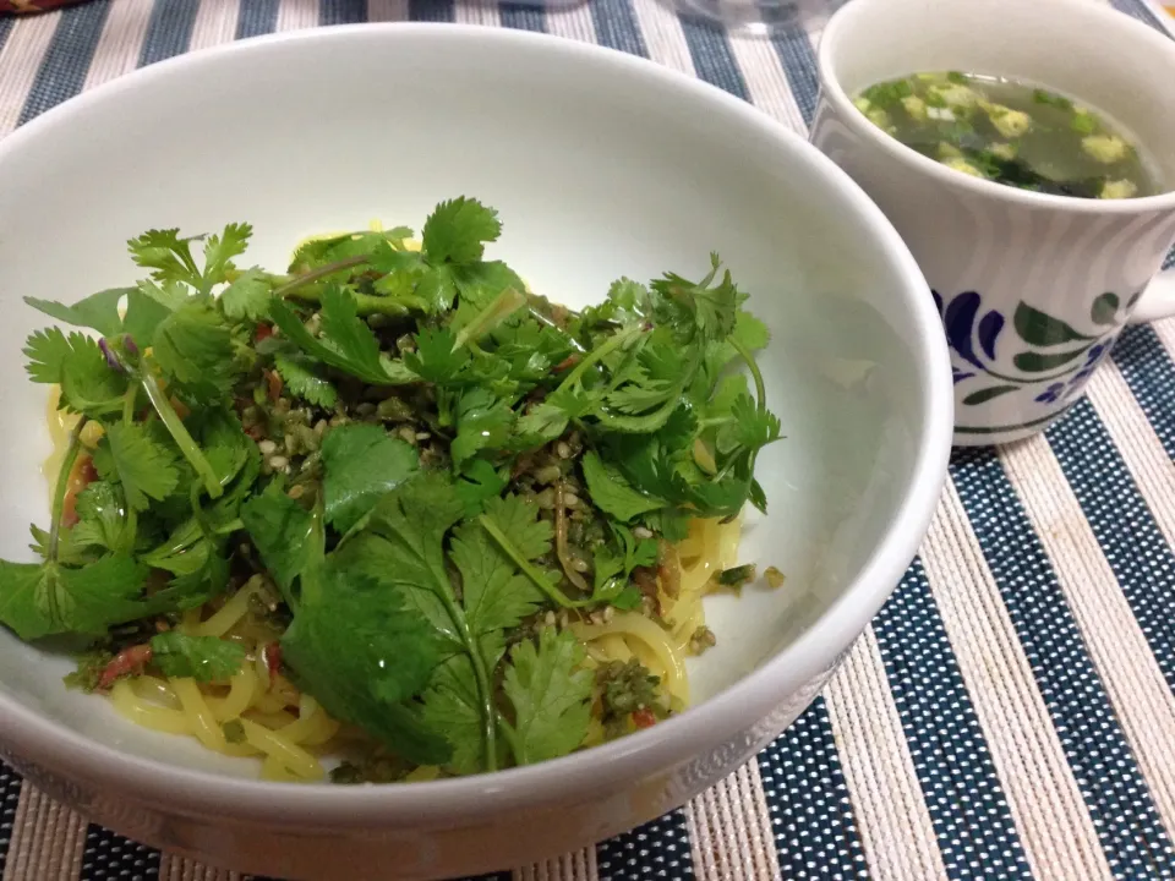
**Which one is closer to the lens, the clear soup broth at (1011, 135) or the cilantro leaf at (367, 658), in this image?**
The cilantro leaf

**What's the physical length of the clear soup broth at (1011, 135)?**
7.2 cm

